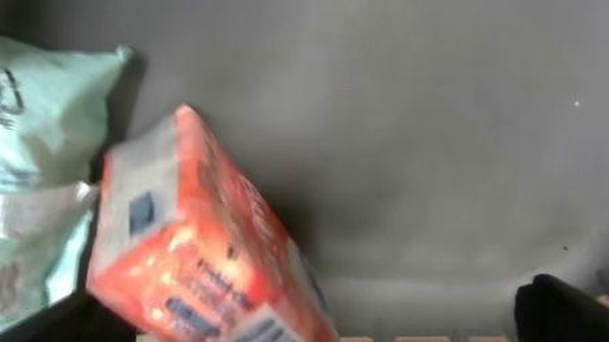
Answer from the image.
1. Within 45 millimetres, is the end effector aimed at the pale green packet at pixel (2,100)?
No.
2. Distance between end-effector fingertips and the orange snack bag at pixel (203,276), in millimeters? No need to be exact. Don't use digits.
Twenty-eight millimetres.
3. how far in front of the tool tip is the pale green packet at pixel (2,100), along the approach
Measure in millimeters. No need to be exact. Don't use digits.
Eleven millimetres.
